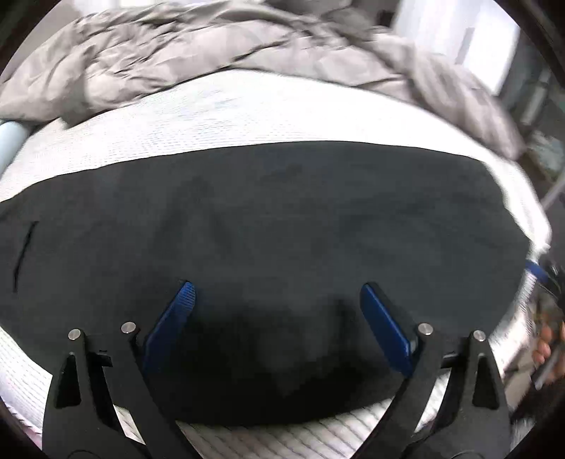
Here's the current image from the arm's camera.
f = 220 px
what depth is the spot at [195, 52] at
A rough figure will do. Say it as you would aloud.

four hundred thirty-nine millimetres

what depth is the spot at [130, 138] at
A rough figure will do. Say it as you would aloud.

two hundred ninety millimetres

what depth is the spot at [155, 76] at
A rough figure will do. Say it as you would aloud.

four hundred six millimetres

what depth is the spot at [132, 169] at
A rough figure will do. Say it as you would aloud.

two hundred thirty-five millimetres

what depth is the spot at [148, 218] at
A rough figure will do. Say it as you would aloud.

one hundred ninety-three millimetres

what depth is the spot at [268, 47] at
A rough figure will do. Say it as you would aloud.

four hundred ninety-two millimetres

From where this photo was taken, how far away is the spot at [188, 375]? A rough figure will do. Say it as you would aloud.

one hundred fourteen millimetres

